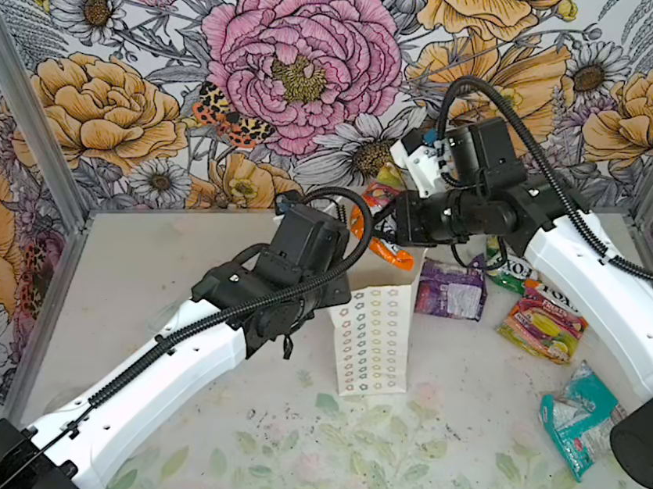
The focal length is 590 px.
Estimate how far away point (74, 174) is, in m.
1.202
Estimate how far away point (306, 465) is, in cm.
90.3
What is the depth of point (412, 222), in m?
0.707
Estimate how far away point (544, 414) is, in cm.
91.1
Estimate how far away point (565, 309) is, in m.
1.049
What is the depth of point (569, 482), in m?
0.878
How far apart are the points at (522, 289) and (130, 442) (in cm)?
80.4
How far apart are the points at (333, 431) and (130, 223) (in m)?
0.627
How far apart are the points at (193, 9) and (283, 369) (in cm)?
60.2
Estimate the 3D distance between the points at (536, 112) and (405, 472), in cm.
67.9
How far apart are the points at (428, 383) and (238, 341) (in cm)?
53.5
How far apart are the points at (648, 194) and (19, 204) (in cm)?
122.1
